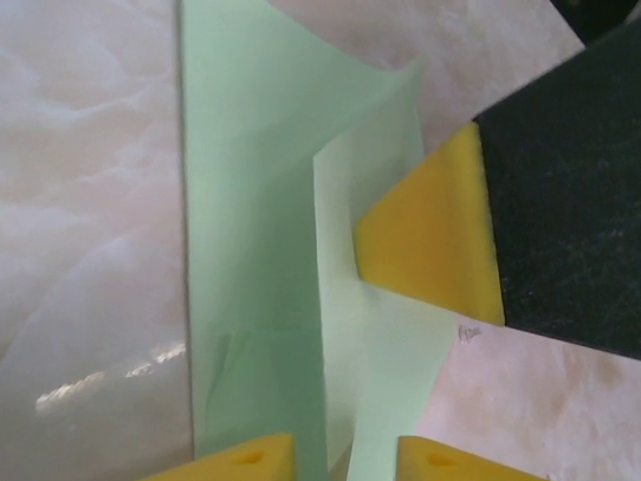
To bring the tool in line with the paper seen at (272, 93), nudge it left.
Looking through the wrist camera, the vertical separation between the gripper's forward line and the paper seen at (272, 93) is 63 millimeters up.
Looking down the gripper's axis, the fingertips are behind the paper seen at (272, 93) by 77 millimeters.
